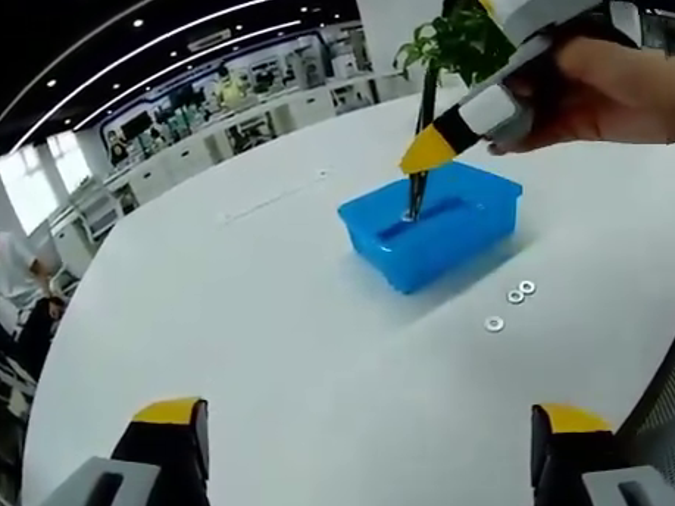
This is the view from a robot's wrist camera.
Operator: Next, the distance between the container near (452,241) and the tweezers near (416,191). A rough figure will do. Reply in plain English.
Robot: The distance separating the container near (452,241) and the tweezers near (416,191) is roughly 7 cm.
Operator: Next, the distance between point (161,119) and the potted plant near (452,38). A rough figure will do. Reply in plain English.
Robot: The distance separating point (161,119) and the potted plant near (452,38) is roughly 512 cm.
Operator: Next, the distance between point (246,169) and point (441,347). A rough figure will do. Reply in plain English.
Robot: The distance separating point (246,169) and point (441,347) is roughly 75 cm.
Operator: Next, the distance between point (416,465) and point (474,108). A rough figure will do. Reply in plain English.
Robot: The distance separating point (416,465) and point (474,108) is roughly 22 cm.
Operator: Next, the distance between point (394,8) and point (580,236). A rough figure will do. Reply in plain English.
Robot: The distance separating point (394,8) and point (580,236) is roughly 311 cm.
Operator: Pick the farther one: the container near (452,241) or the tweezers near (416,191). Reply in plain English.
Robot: When the container near (452,241) and the tweezers near (416,191) are compared by camera distance, the farther is the container.
